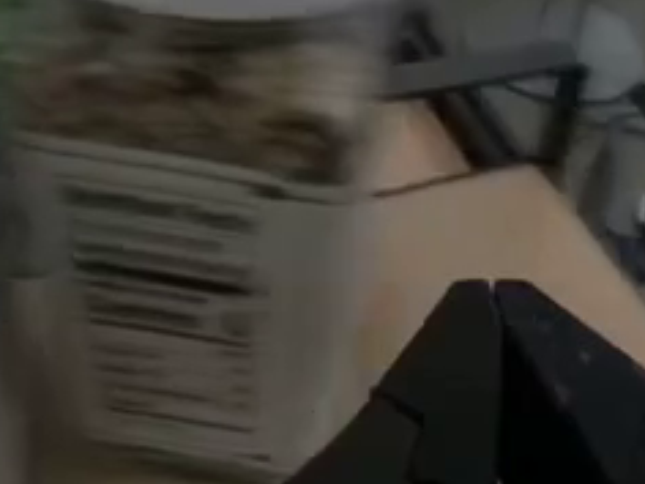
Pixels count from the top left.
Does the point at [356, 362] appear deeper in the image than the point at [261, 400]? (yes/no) Yes.
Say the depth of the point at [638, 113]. 171.9cm.
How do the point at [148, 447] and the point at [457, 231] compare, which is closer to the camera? The point at [148, 447].
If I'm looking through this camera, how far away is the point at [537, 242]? 19.6cm.
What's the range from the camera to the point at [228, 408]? 13.2cm.
